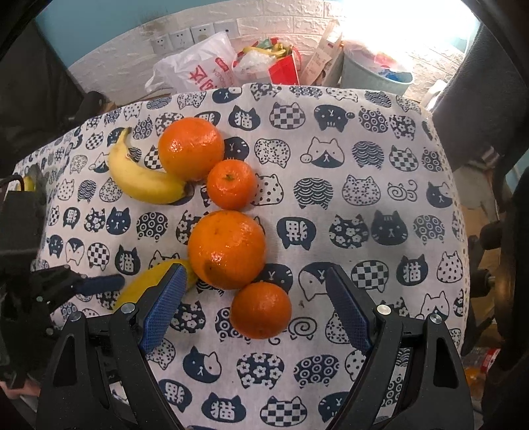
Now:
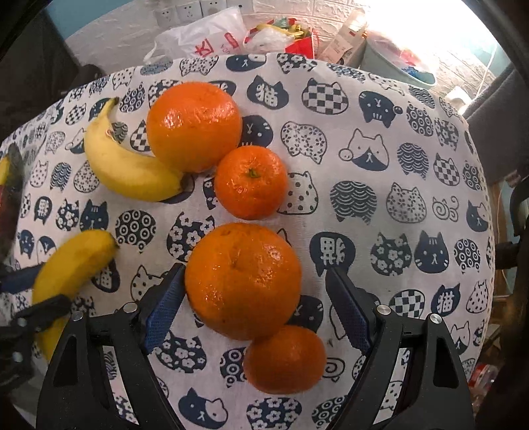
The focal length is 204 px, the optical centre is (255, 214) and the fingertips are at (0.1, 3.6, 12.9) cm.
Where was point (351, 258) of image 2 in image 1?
[313, 235]
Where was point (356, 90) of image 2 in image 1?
[311, 105]
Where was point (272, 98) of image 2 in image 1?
[248, 122]
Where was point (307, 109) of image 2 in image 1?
[274, 127]
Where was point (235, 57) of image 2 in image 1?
[219, 91]
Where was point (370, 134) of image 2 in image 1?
[326, 139]
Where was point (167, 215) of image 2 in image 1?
[175, 213]
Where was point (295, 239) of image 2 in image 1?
[265, 222]
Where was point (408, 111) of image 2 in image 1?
[360, 114]
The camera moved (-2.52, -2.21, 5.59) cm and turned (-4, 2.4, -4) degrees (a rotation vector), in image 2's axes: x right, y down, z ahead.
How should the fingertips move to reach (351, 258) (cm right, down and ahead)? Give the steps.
Same point in image 1: (313, 235)
Lens distortion: too large to triangulate
Estimated depth ≈ 13.7 cm
Right of the camera ≈ 7.1 cm
Down from the camera ≈ 3.3 cm
Offset = (right, down, depth) − fingertips = (7.1, 3.3, 13.7) − (0.1, 3.6, 12.9) = (7.0, -0.3, 0.8) cm
Between the fingers? no
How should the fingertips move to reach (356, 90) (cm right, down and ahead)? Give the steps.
Same point in image 1: (311, 105)
Lens distortion: too large to triangulate
Estimated depth ≈ 14.3 cm
Right of the camera ≈ 9.1 cm
Down from the camera ≈ -11.2 cm
Offset = (right, down, depth) − fingertips = (9.1, -11.2, 14.3) − (0.1, 3.6, 12.9) = (9.0, -14.8, 1.4) cm
Between the fingers? no
